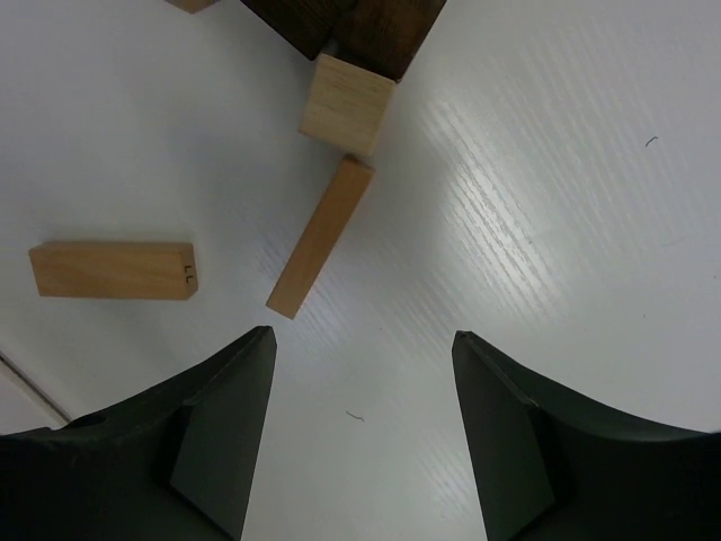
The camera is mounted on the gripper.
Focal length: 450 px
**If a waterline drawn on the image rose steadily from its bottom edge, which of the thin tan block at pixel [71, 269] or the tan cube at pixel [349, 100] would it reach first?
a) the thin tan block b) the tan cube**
a)

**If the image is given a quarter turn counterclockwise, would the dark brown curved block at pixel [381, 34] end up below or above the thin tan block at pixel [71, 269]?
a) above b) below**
a)

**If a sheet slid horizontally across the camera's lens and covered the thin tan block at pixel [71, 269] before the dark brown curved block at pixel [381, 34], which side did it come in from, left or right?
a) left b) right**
a)

